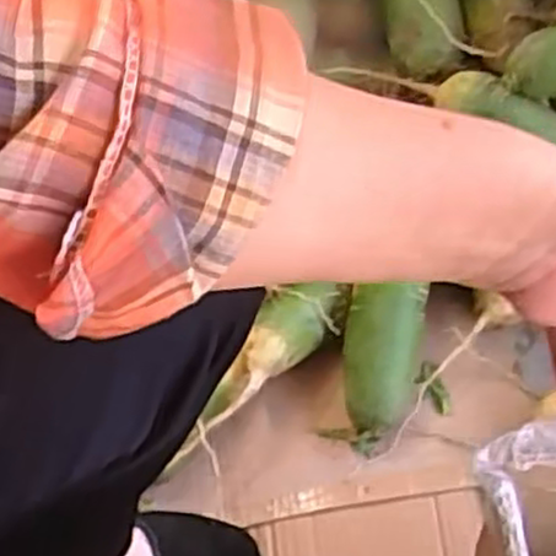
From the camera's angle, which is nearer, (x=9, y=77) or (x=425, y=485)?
(x=9, y=77)

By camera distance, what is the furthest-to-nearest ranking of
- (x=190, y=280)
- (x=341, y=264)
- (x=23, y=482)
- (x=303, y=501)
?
1. (x=303, y=501)
2. (x=23, y=482)
3. (x=341, y=264)
4. (x=190, y=280)

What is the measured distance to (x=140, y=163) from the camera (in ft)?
0.809

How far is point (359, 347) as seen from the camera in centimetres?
68.4

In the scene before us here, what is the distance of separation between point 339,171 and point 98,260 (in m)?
0.079

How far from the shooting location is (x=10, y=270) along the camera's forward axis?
278 mm

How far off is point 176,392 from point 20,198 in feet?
0.390

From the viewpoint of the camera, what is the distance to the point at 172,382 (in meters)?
0.340

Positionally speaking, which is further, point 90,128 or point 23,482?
point 23,482

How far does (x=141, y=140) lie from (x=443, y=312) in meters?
0.525

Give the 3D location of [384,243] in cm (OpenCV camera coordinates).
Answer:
(3.4, -1.1, 29.3)

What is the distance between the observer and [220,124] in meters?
0.259

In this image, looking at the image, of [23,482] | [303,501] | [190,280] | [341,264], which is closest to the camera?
[190,280]

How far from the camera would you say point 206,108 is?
257mm

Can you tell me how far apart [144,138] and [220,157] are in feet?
0.078

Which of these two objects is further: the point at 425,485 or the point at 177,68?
the point at 425,485

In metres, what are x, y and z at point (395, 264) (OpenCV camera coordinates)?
(0.039, -0.005, 0.300)

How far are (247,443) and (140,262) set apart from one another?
47.1 cm

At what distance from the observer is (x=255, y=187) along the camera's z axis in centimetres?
26.6

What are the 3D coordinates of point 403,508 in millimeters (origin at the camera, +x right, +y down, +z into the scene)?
(92, 169, 670)

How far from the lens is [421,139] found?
29.0cm

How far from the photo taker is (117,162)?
0.810 feet
